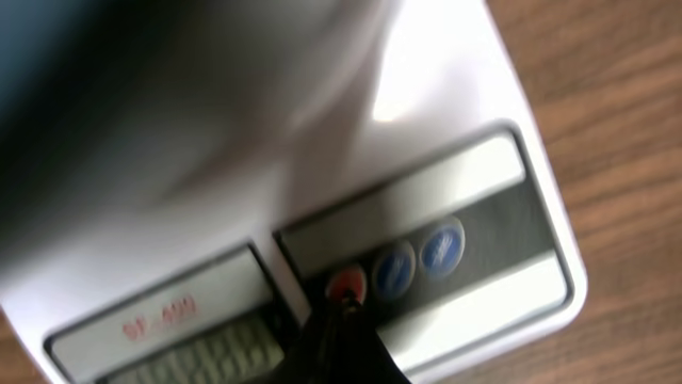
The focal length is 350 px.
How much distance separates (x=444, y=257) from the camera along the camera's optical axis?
9.3 cm

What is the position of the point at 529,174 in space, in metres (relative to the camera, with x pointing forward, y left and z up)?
(0.089, -0.048, 0.005)

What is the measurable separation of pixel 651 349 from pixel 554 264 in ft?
0.18

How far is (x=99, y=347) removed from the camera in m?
0.10

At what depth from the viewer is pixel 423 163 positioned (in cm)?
8.8

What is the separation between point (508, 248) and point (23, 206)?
134 mm

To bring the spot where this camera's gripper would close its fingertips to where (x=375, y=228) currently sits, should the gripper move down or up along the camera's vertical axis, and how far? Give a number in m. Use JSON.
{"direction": "up", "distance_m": 0.024}

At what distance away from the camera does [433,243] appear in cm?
9.2

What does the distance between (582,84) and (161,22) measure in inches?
5.03

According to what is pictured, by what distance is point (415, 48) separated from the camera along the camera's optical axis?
0.279 ft

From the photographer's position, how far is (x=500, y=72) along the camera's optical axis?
8.5 centimetres

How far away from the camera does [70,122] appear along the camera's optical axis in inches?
3.93

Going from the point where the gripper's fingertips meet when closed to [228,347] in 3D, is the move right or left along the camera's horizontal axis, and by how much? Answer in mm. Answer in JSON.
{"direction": "left", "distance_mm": 31}

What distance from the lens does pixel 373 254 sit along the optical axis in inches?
3.62

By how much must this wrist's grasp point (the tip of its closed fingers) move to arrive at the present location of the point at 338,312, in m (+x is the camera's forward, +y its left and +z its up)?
(-0.012, 0.000, 0.005)

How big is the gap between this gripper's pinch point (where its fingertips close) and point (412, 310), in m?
0.02

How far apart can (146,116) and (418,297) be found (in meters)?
0.09

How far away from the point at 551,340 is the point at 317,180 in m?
0.09

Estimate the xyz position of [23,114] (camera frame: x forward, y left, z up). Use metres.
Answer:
(0.103, 0.096, 0.024)

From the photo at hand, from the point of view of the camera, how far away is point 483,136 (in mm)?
87

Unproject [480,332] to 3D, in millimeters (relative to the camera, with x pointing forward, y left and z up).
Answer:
(98, -39, -39)
